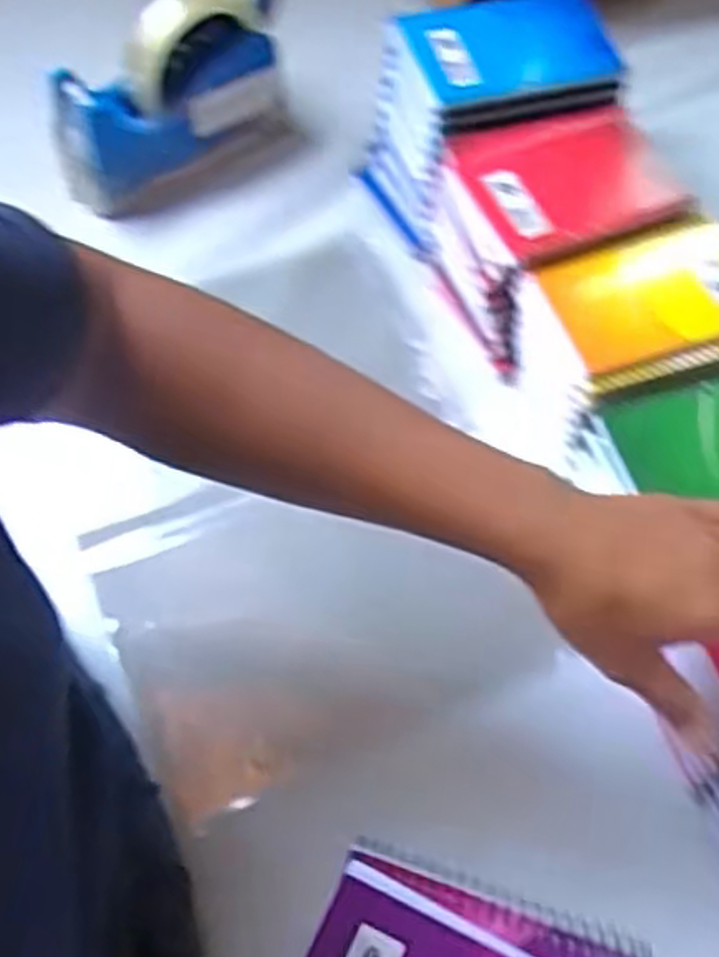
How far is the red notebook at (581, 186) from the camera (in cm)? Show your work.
Edge pixels: (446, 145), (687, 204)
True span ≈ 15.0 cm
Span in pixels = √((687 - 446)² + (204 - 145)²) = 248 px
Focal length ≈ 990 px
Depth = focal length · true span / span in pixels = 990 · 15.0 / 248 = 59.9 cm
